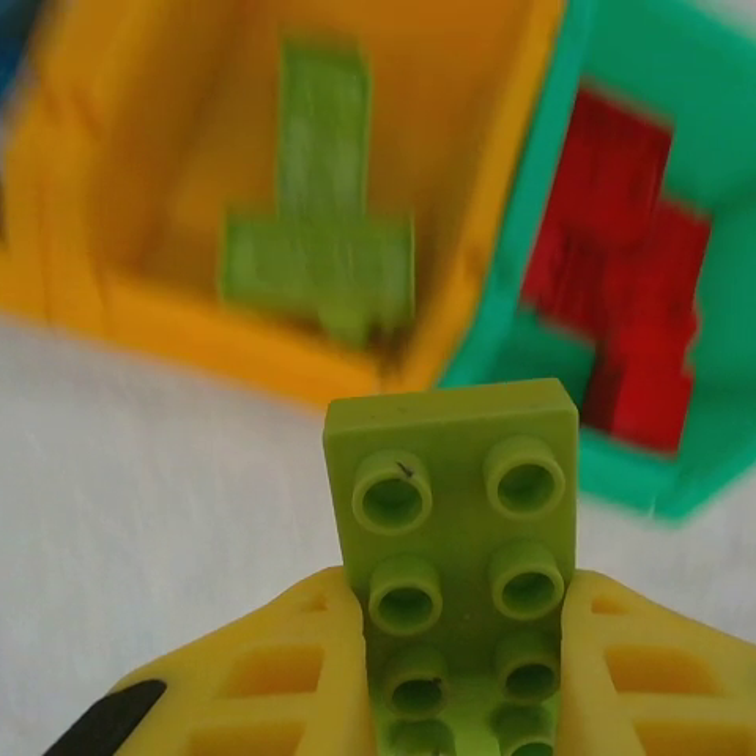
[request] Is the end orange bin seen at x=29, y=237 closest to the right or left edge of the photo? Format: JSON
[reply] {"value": "left"}
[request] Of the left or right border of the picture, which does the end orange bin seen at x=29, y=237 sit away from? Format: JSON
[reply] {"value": "right"}
